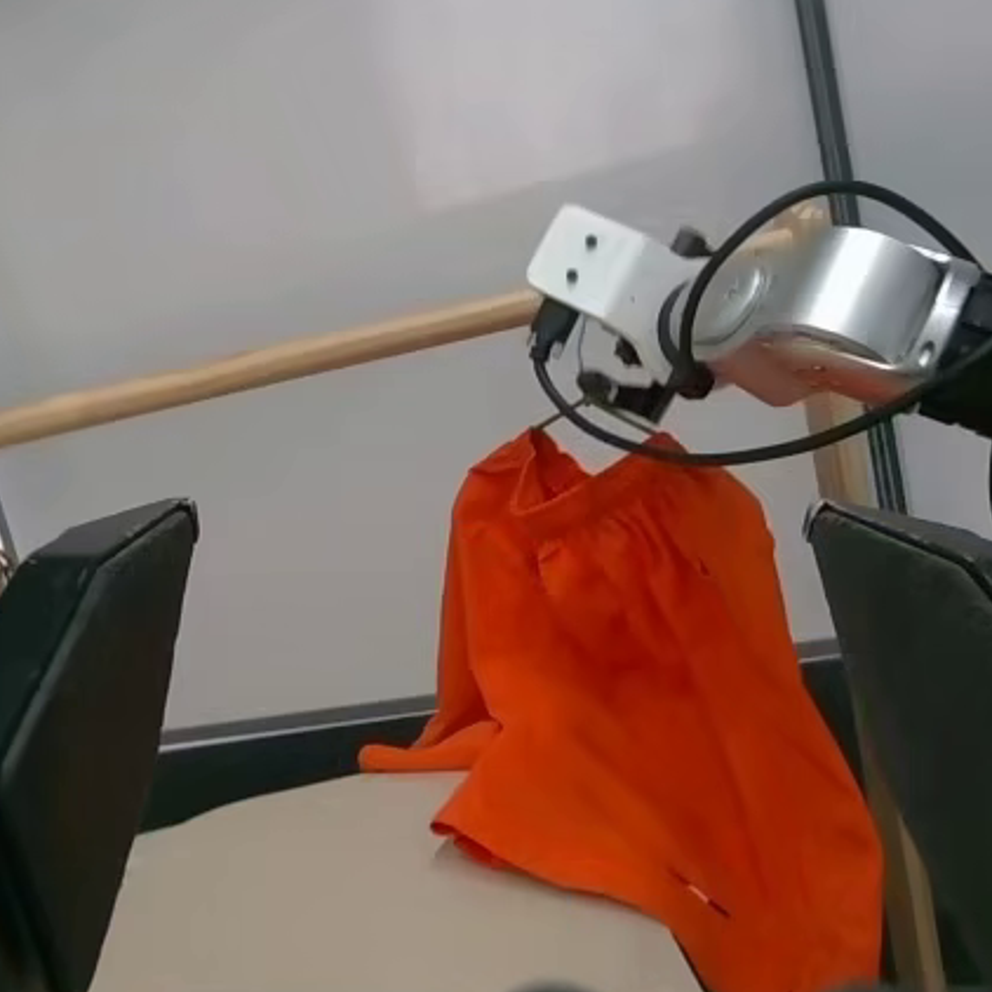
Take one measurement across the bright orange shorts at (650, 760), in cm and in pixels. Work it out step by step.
Real span ≈ 23.4 cm
Opposite edges: (575, 890), (775, 546)
Span in the image = √((775 − 575)² + (890 − 546)²) = 398 px
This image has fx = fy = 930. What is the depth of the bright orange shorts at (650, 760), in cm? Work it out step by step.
Depth = focal length × real span / span in the image = 930 × 23.4 / 398 = 54.7 cm
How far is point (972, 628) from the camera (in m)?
0.08
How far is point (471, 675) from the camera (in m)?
0.71
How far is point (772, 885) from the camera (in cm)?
47.0
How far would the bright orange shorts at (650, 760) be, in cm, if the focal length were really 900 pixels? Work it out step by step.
Depth = focal length × real span / span in the image = 900 × 23.4 / 398 = 52.9 cm
